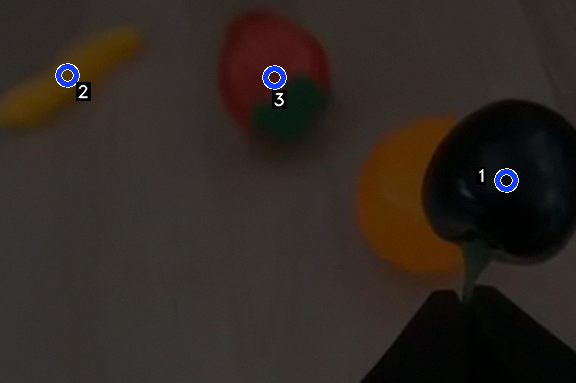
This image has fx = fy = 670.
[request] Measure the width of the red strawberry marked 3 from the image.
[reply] 0.039 m.
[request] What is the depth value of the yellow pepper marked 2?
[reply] 0.269 m.
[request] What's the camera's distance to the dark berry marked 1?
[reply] 0.098 m.
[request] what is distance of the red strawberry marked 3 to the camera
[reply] 0.232 m.
